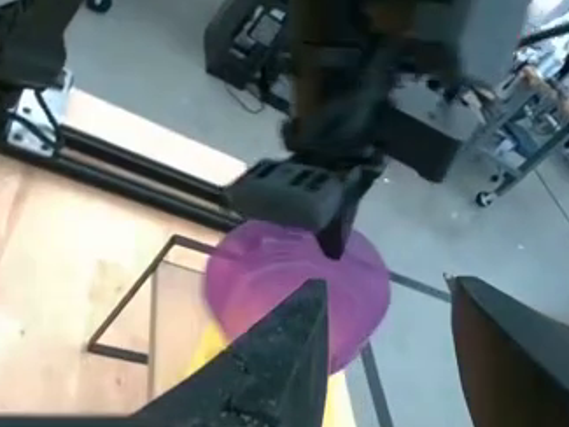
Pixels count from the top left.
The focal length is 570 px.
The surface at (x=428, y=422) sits 87.0 inches from the camera.
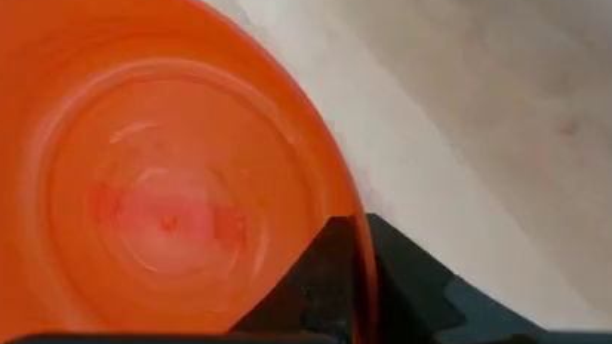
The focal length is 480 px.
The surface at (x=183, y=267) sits 5.3 inches from the camera.
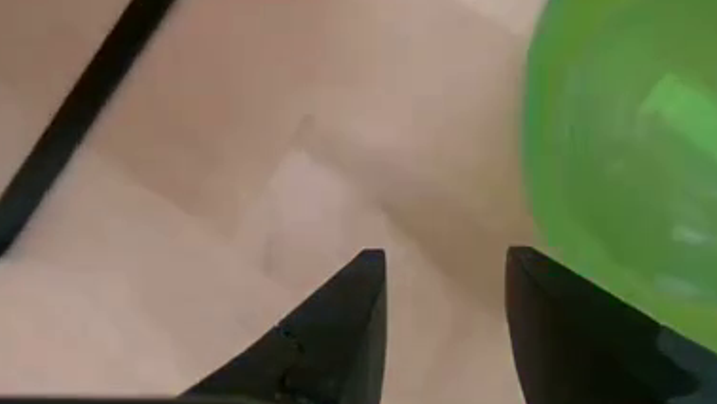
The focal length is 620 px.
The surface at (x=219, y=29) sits 7.1 inches from the camera.
